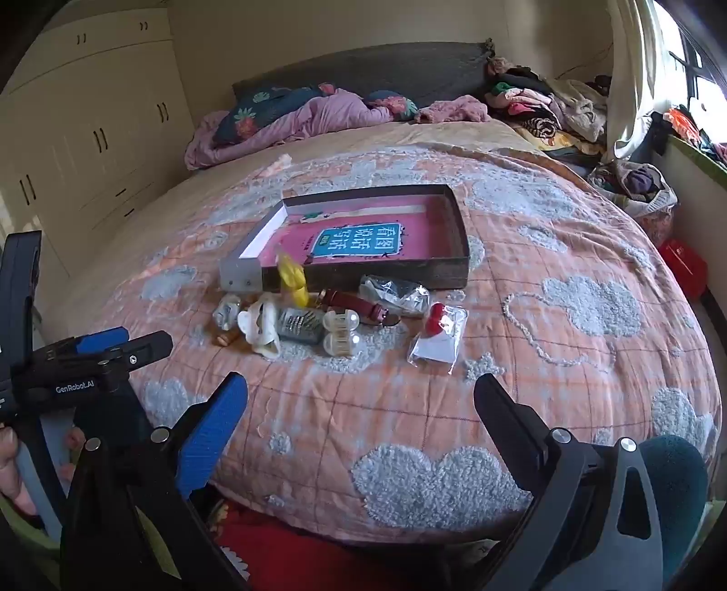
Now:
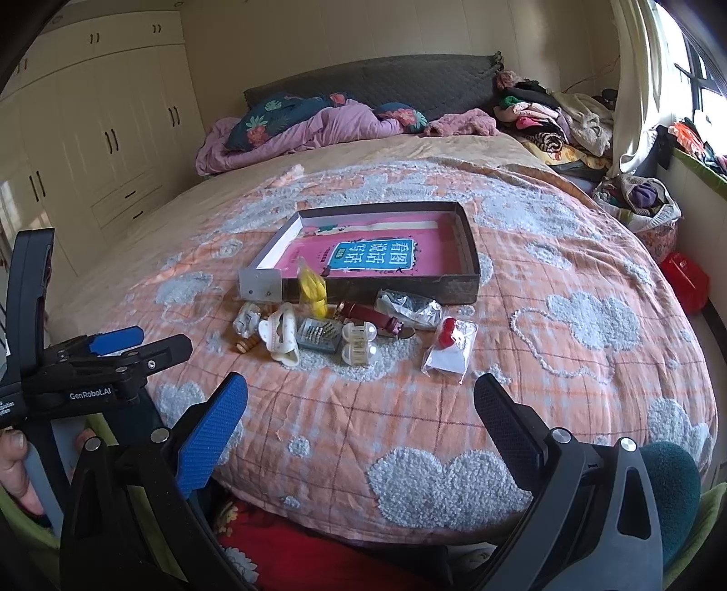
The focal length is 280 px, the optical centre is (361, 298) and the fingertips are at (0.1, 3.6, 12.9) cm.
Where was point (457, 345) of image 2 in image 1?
[446, 333]
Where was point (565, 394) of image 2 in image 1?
[564, 385]
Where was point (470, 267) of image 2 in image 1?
[459, 249]
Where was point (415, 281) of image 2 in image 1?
[401, 265]
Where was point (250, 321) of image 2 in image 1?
[229, 313]
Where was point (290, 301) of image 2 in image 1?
[271, 291]
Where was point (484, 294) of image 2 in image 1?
[474, 278]
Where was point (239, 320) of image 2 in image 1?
[218, 311]
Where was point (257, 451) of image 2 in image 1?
[238, 448]
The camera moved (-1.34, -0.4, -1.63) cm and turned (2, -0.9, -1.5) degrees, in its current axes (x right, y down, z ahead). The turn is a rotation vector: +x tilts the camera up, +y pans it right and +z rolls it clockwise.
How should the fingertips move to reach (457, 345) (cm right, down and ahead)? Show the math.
Match in image 1: (446, 333)
Lens distortion: small
Without the rotation = (446, 333) rotated by (-2, 0.9, 1.5) degrees = (450, 345)
Parallax in x = 450 − 457 = -7 px, too small to triangulate
Depth by eye ≈ 25.9 cm
Right of the camera ≈ 9.4 cm
Down from the camera ≈ 4.6 cm
From the fingertips = (right, down, depth) − fingertips = (9.4, 4.6, 25.9) − (0.1, 3.6, 12.9) = (9.3, 1.0, 13.0) cm
If I closed now, would that point be between the fingertips? no
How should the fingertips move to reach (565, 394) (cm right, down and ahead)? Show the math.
Match in image 1: (564, 385)
Lens distortion: too large to triangulate
Depth by eye ≈ 19.8 cm
Right of the camera ≈ 19.0 cm
Down from the camera ≈ 9.0 cm
From the fingertips = (right, down, depth) − fingertips = (19.0, 9.0, 19.8) − (0.1, 3.6, 12.9) = (18.9, 5.4, 6.9) cm
If I closed now, would that point be between the fingertips? no
